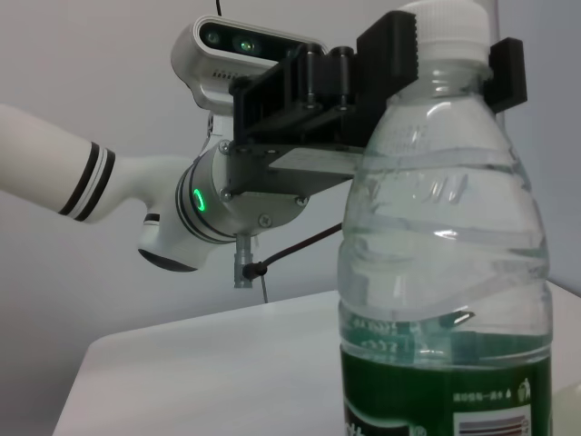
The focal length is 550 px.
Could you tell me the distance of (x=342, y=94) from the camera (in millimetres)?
123

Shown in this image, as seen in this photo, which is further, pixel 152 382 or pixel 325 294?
pixel 325 294

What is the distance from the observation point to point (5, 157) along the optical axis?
35.0 centimetres

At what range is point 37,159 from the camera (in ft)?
1.171

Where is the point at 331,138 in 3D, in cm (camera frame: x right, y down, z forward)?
(0.9, -2.2, 14.7)

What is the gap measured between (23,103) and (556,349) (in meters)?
0.657

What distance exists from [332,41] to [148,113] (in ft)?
0.839

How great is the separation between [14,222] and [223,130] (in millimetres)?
515

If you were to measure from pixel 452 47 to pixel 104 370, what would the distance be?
2.020ft

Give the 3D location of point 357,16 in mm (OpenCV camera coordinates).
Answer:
(79, -263, 718)

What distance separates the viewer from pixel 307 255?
2.607 ft

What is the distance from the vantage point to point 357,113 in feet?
0.428

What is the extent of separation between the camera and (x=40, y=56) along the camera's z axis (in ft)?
2.167

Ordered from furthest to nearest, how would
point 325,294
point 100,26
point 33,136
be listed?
point 325,294 > point 100,26 > point 33,136

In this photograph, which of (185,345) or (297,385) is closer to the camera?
(297,385)

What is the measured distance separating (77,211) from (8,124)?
6.9cm

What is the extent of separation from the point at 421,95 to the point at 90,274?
68.5cm

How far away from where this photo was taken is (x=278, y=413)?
1.666 feet

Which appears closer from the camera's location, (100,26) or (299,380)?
(299,380)

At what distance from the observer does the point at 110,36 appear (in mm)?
671

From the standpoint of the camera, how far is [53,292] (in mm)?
728

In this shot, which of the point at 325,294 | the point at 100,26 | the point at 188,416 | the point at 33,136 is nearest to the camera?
the point at 33,136

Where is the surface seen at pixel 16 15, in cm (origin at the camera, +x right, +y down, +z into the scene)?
(-32.6, -23.7, 64.6)
